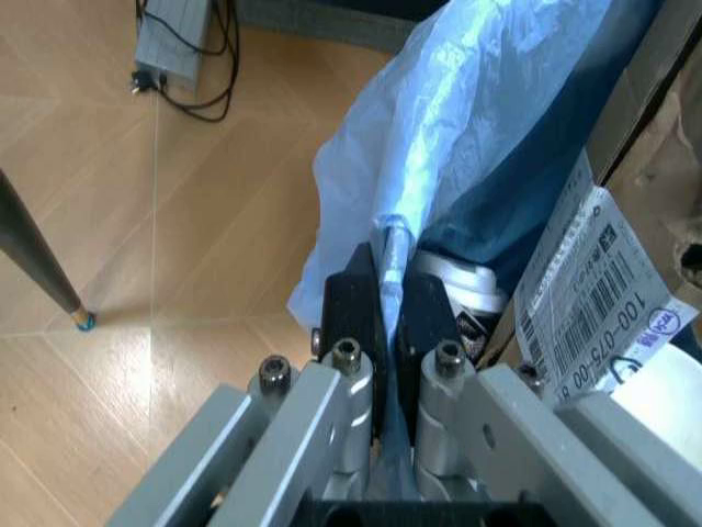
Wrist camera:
point (88, 212) distance from viewpoint (cm): 76.3
point (193, 149) observed depth (cm): 85.5
point (244, 235) depth from viewpoint (cm): 85.1
farther from viewpoint point (132, 422) vs point (238, 139): point (238, 139)
point (125, 480) z-depth (cm): 68.6
point (132, 422) ↔ point (193, 149) distance (cm): 47.2
point (244, 235) to point (238, 139) straight line (cm): 18.9
distance from point (51, 112) to point (88, 212) (cm): 19.4
